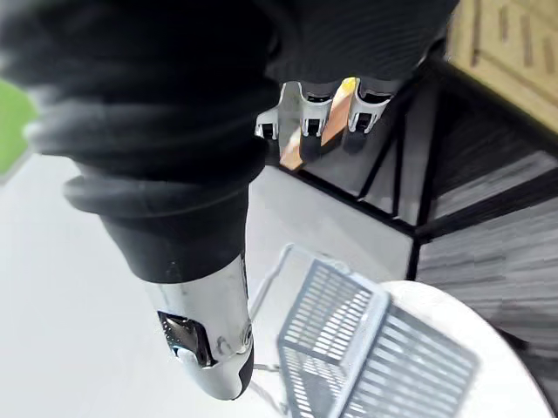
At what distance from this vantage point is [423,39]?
0.067 meters

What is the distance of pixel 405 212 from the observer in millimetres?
1131

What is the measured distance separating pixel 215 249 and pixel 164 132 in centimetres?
3.7

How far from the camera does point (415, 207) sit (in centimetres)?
114.6

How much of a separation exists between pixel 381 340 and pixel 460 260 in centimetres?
88.5

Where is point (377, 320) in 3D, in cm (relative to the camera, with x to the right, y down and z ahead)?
(13.6, 13.1, 34.1)

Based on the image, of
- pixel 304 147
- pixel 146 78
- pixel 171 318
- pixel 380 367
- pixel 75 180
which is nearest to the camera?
pixel 146 78

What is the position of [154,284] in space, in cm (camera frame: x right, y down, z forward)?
(-3.7, 2.0, 8.3)

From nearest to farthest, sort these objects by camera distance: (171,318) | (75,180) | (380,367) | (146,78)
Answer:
(146,78) → (75,180) → (171,318) → (380,367)

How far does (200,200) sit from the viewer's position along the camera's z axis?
0.208 ft

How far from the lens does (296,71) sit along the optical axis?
73mm

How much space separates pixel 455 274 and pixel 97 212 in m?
1.222

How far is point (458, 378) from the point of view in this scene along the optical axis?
14.15 inches

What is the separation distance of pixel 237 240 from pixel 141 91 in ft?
0.160

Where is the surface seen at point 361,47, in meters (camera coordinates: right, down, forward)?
(0.022, -0.043, 0.065)

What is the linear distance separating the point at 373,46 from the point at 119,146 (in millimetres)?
64

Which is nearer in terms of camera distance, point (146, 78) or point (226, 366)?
point (146, 78)

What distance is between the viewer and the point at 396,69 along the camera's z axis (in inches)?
2.98

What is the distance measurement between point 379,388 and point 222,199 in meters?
0.375

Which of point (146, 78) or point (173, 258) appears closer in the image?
point (146, 78)

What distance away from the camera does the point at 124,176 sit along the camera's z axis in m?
0.060

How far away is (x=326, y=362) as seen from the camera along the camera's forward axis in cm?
65.9

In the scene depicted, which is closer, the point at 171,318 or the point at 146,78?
the point at 146,78
